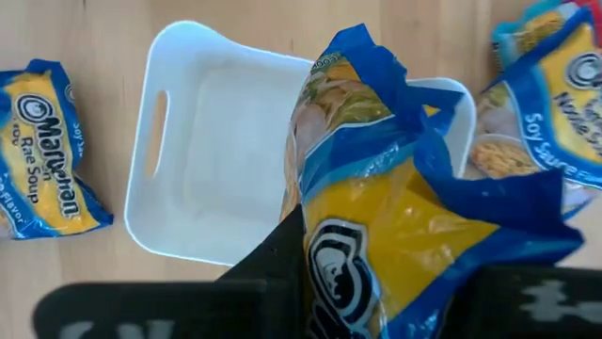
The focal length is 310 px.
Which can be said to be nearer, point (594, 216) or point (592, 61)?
point (592, 61)

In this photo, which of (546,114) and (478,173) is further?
(478,173)

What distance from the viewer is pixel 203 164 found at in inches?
10.12

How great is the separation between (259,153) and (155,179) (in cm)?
9.0

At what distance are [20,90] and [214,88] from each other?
135 millimetres

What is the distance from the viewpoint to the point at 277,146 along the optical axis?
258 mm

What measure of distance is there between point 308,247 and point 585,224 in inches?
13.25

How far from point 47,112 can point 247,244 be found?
0.181m

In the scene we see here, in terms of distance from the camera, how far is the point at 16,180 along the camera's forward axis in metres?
0.221

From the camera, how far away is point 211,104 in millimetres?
253

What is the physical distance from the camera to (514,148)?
0.231 m

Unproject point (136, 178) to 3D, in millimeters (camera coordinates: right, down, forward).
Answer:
(-136, 7, 254)

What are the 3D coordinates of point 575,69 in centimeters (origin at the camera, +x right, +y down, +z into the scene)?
(18.4, -6.7, 20.1)

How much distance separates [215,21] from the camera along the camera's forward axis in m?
0.248

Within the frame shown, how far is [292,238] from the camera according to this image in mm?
78

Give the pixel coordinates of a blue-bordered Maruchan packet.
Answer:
(404,217)

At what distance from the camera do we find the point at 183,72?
0.819ft

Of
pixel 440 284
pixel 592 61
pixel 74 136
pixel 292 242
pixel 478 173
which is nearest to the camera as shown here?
pixel 440 284
